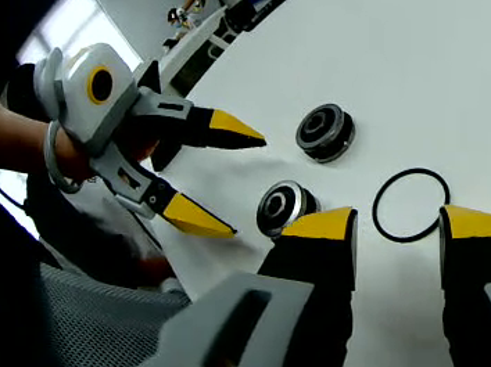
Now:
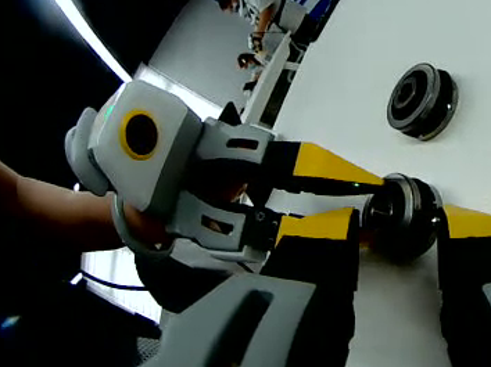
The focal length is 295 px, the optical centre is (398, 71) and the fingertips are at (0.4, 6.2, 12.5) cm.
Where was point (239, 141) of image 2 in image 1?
[168, 105]
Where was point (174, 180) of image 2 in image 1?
[111, 128]
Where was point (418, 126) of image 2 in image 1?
[317, 151]
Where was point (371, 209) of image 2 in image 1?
[268, 202]
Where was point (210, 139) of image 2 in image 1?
[144, 102]
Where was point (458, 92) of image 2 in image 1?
[355, 134]
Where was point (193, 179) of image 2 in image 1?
[121, 134]
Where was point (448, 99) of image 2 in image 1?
[346, 137]
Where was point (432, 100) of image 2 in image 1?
[333, 135]
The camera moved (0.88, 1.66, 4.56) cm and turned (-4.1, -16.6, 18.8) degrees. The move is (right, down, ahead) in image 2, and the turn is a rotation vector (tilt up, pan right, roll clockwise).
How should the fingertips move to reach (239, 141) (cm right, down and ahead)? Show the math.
Match in image 1: (168, 105)
Lens distortion: too large to triangulate
Depth by eye ≈ 15.8 cm
Right of the camera ≈ -9.7 cm
Down from the camera ≈ 4.3 cm
From the fingertips = (right, down, depth) - fingertips = (-9.7, 4.3, 15.8) - (0.4, 6.2, 12.5) = (-10.1, -1.9, 3.3) cm
Would closing now pinch that exact spot? no
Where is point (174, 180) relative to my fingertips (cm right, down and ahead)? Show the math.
Match in image 1: (111, 128)
Lens distortion: too large to triangulate
Depth by eye ≈ 13.2 cm
Right of the camera ≈ -13.7 cm
Down from the camera ≈ 6.7 cm
From the fingertips = (right, down, depth) - fingertips = (-13.7, 6.7, 13.2) - (0.4, 6.2, 12.5) = (-14.1, 0.5, 0.7) cm
Would closing now pinch that exact spot? no
